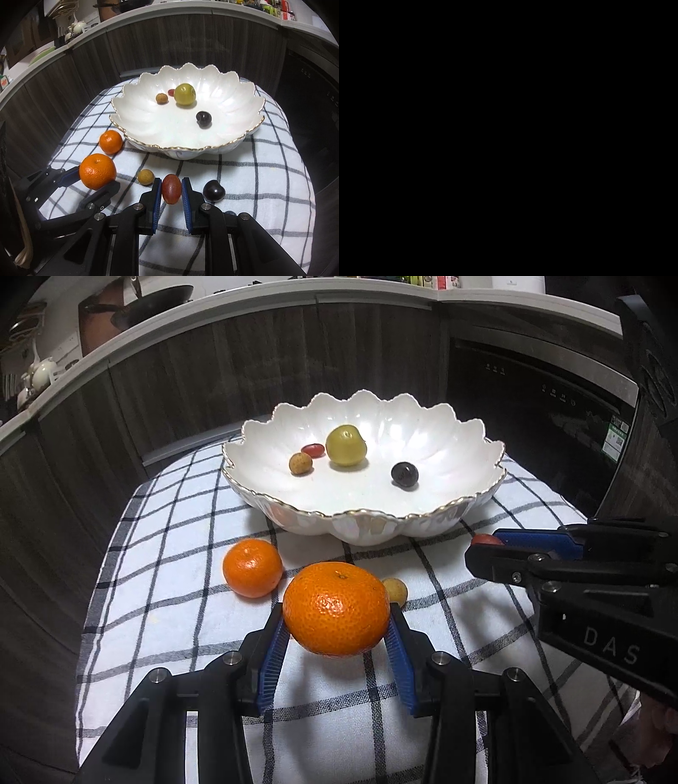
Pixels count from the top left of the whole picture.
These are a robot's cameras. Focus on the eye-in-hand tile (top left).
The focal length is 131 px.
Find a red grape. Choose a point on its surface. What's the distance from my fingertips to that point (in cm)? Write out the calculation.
Where the fingertips would meet: at (172, 182), depth ~ 12.9 cm
Red grape: at (171, 188), depth ~ 10.9 cm
Forward = object depth - fingertip depth = 10.9 - 12.9 = -2.0 cm
Right of the fingertips ~ -0.1 cm
Down from the fingertips ~ 0.0 cm
Distance = sqrt(forward**2 + right**2 + down**2) = sqrt((-2.0)**2 + (-0.1)**2 + 0.0**2) = 2.0 cm
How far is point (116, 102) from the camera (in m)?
0.226
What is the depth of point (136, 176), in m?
0.192
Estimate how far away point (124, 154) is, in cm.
22.3
